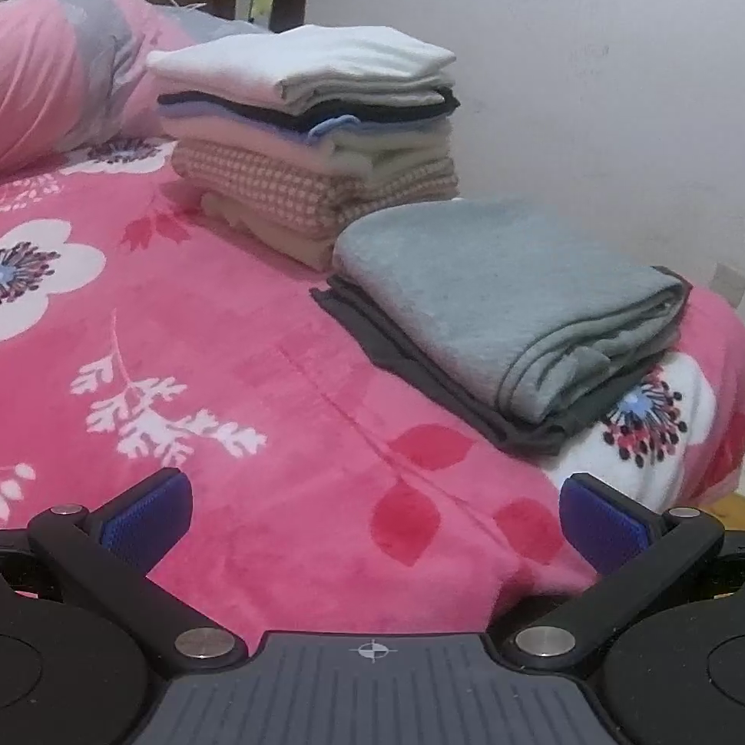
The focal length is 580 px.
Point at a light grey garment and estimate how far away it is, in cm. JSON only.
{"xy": [528, 312], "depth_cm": 39.8}
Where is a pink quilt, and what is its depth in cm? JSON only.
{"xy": [29, 343], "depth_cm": 40.5}
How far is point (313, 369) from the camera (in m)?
0.417
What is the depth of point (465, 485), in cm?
32.2
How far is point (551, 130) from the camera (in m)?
1.375
